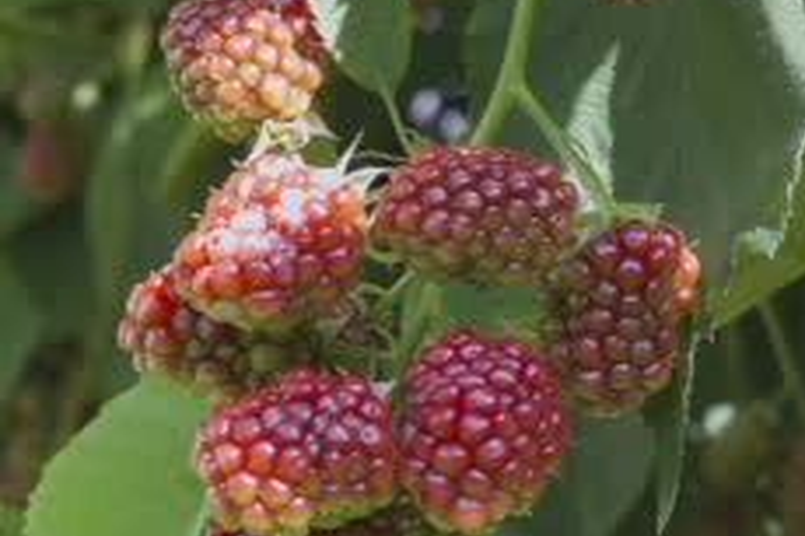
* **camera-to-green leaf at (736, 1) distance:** 51.8 cm
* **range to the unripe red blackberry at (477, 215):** 46.0 cm
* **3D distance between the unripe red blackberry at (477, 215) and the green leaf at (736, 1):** 6.9 cm
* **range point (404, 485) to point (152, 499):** 4.0 cm
